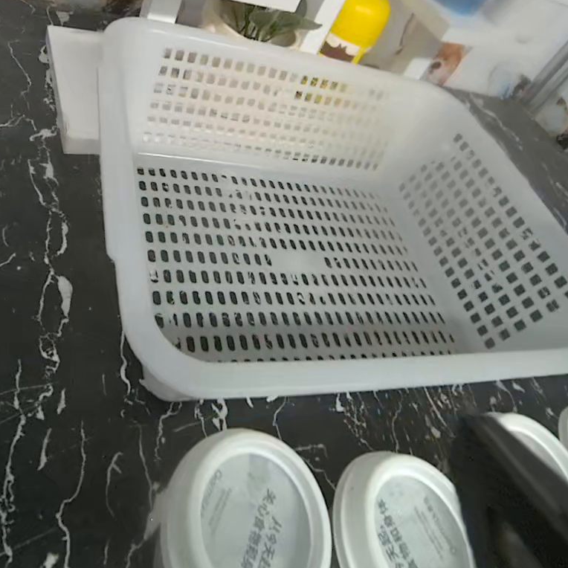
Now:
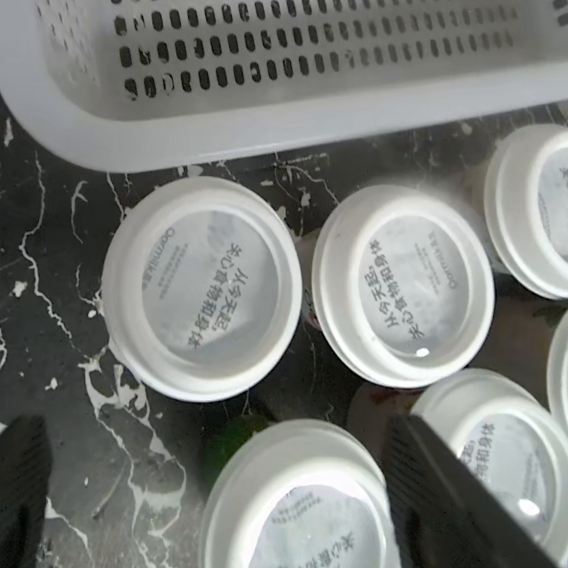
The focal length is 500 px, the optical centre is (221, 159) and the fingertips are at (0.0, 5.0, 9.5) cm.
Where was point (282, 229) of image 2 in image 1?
[310, 476]
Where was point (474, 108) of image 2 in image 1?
[438, 381]
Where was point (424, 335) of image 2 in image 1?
out of view
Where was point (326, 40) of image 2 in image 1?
[313, 346]
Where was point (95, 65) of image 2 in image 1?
[163, 331]
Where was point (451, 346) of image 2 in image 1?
out of view
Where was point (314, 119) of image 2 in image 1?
[328, 373]
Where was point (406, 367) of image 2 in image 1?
out of view
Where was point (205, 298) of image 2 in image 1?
[248, 542]
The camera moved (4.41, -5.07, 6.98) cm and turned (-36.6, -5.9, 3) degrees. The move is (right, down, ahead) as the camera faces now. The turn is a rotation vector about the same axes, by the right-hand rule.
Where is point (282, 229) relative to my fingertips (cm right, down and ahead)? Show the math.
In image 1: (310, 476)
Lens distortion: small, but non-square pixels can throw off triangulation
Depth ≈ 17.9 cm
Right of the camera ≈ 2.2 cm
Down from the camera ≈ 2.3 cm
Offset = (right, down, depth) - fingertips = (2.2, 2.3, 17.9) - (0.0, 5.0, 9.5) = (2.2, -2.7, 8.4) cm
Would the fingertips close on that exact spot? no
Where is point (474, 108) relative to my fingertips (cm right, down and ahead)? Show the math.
In image 1: (438, 381)
Lens distortion: small, but non-square pixels can throw off triangulation
Depth ≈ 17.2 cm
Right of the camera = (x - centre x) * depth / focal length = (474 - 221) * 17.2 / 500 = 8.7 cm
Down from the camera = (y - centre y) * depth / focal length = (108 - 159) * 17.2 / 500 = -1.8 cm
Offset = (right, down, depth) - fingertips = (8.7, -1.8, 17.2) - (0.0, 5.0, 9.5) = (8.7, -6.8, 7.7) cm
Would the fingertips close on that exact spot? no
